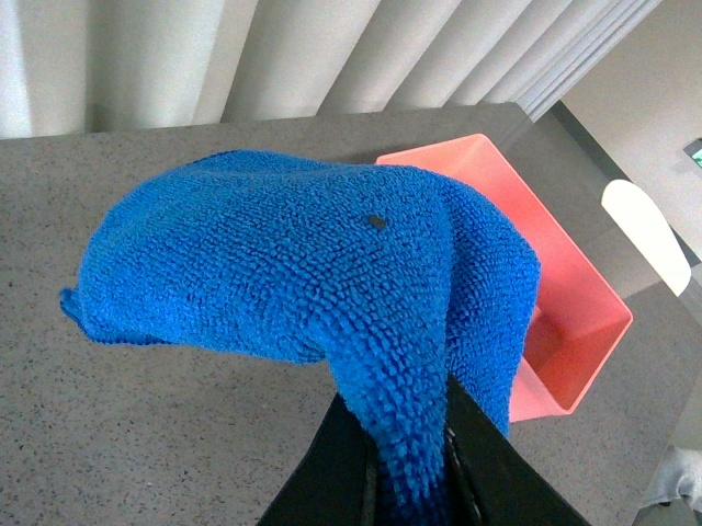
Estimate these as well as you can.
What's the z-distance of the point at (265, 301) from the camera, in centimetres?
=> about 8.4 cm
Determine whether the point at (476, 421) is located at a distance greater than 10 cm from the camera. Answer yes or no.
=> no
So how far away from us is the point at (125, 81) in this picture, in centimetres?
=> about 45.2 cm
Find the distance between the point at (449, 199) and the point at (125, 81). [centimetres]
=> about 45.2 cm
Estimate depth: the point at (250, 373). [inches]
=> about 15.8 in
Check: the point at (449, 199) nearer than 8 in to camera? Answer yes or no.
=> yes
